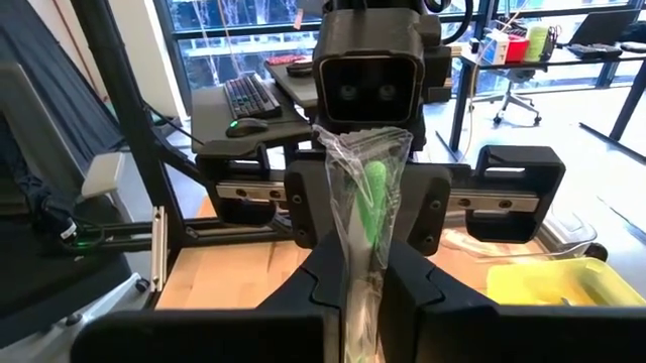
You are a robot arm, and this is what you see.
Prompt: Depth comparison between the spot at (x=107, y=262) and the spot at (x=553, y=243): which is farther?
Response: the spot at (x=107, y=262)

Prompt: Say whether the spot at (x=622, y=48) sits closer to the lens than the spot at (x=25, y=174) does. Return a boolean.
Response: false

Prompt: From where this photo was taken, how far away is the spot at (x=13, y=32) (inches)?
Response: 83.5 in

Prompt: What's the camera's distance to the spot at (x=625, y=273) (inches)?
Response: 63.8 in

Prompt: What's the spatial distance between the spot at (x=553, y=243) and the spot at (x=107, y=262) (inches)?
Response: 47.7 in

